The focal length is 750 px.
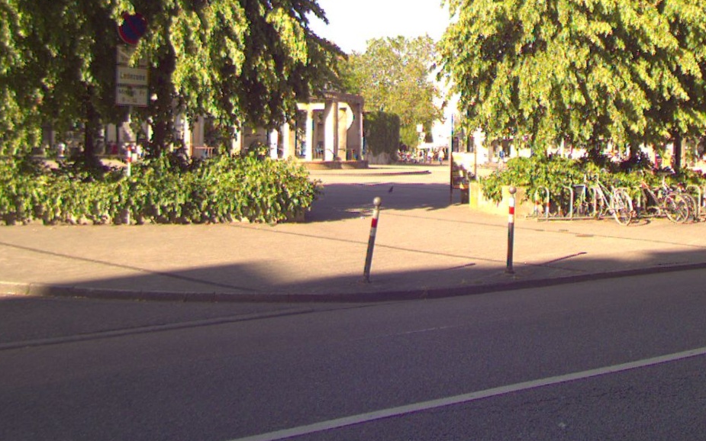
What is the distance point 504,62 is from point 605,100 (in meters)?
2.31

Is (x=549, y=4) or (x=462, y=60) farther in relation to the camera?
(x=462, y=60)

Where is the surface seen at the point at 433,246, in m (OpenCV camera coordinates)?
(1.22, 0.36, 11.24)

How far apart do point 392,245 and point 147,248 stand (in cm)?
347

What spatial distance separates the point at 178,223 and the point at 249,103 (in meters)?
2.62

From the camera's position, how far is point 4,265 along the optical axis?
367 inches

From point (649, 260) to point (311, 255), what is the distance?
15.2 feet

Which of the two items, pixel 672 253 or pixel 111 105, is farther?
pixel 111 105

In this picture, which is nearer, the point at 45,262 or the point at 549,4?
the point at 45,262

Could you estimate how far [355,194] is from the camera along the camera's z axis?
19.3 metres

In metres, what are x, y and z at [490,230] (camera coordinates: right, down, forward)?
(2.42, 0.15, 13.11)

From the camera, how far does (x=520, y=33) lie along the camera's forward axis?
51.2ft

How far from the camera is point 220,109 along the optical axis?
1433cm

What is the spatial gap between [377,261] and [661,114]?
12.4m

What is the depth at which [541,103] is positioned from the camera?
16018mm

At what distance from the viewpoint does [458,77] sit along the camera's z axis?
54.8ft

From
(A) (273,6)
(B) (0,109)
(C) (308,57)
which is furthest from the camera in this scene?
(C) (308,57)

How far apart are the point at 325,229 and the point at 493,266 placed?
3.99 meters

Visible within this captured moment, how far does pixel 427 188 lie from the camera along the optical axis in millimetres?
21997

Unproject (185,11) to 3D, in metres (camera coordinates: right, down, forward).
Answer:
(-2.88, -3.47, 12.93)

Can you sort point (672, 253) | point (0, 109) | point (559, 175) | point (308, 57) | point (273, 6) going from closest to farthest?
point (672, 253)
point (0, 109)
point (273, 6)
point (308, 57)
point (559, 175)

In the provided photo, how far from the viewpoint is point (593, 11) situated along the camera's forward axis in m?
15.2

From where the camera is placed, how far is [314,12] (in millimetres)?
14943
